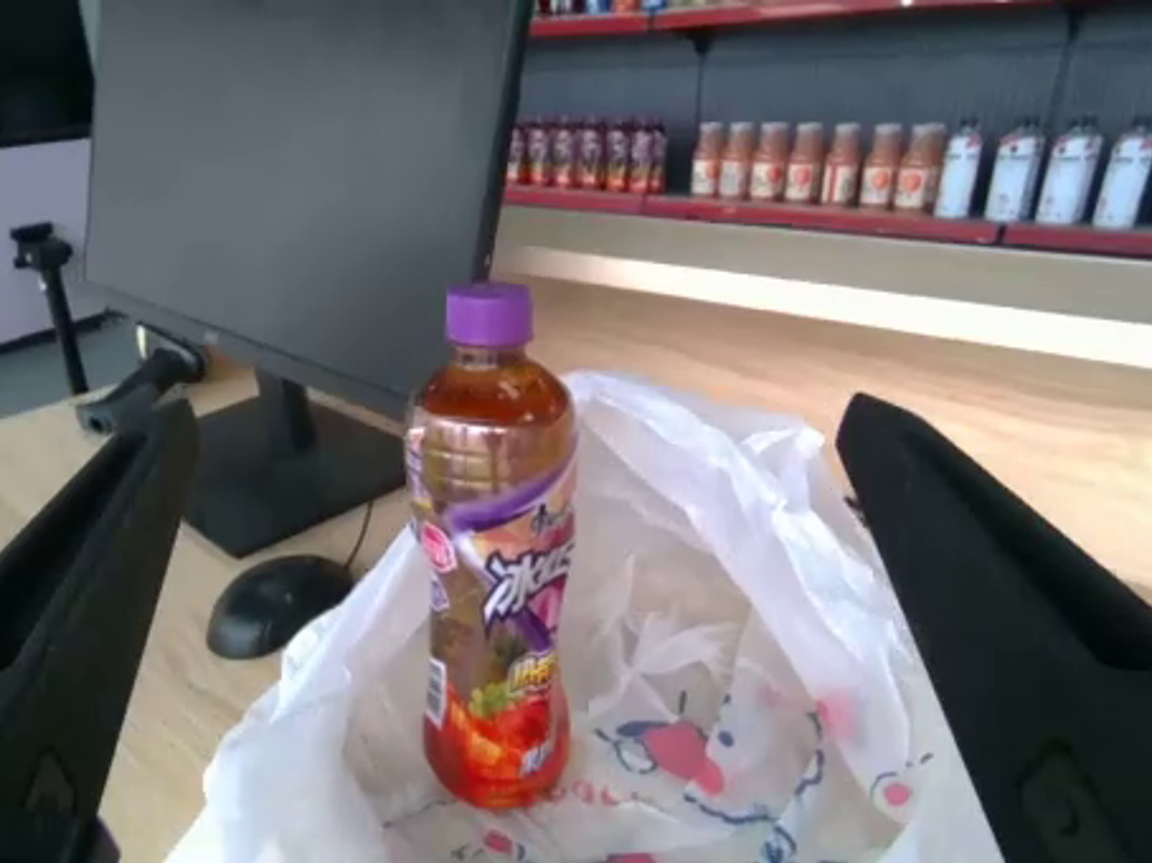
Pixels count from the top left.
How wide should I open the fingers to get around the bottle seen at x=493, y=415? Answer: Approx. 0.055 m
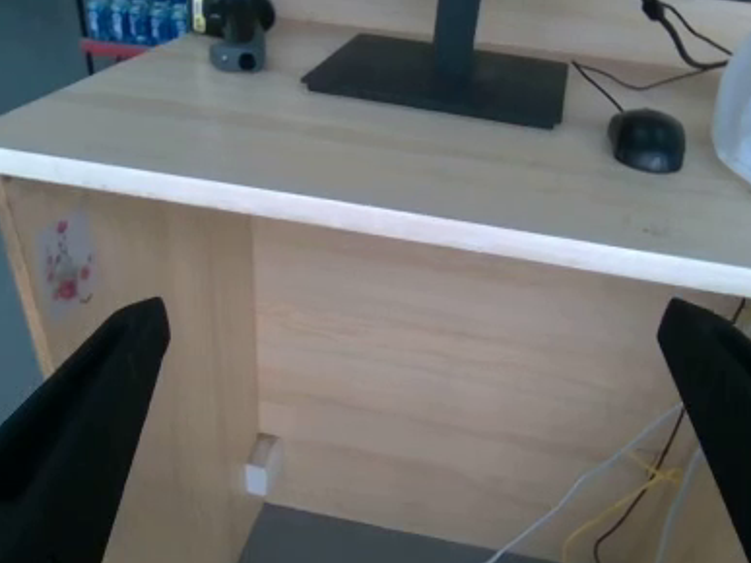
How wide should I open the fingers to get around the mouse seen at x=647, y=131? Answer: Approx. 0.049 m
